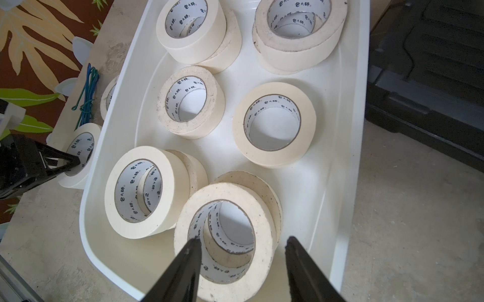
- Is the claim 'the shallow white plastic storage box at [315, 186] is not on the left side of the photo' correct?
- yes
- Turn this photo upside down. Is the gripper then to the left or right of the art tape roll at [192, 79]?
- left
